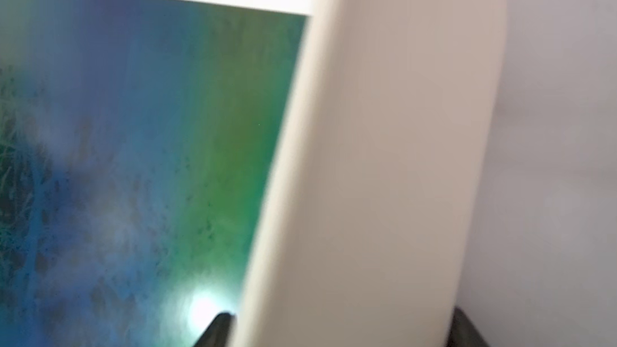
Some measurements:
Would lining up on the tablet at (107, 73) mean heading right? No
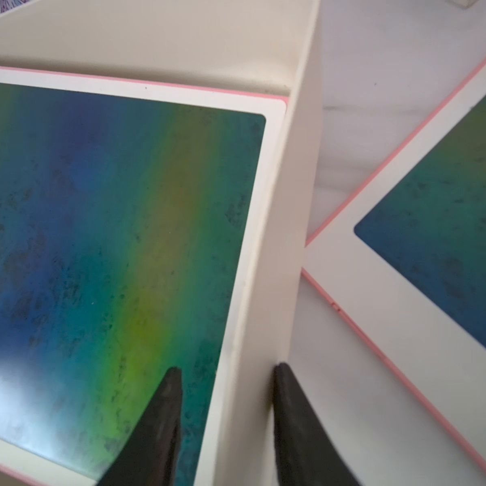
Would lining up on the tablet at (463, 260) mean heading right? Yes
